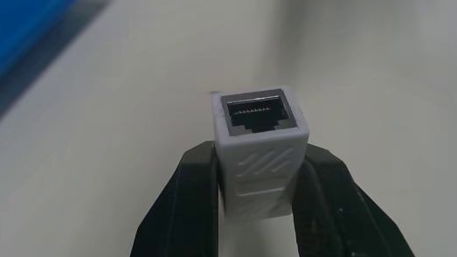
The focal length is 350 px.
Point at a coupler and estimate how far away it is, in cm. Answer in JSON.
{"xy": [259, 139], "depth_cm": 7.6}
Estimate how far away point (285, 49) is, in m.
0.189
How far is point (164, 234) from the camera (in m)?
0.063
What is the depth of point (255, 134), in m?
0.077
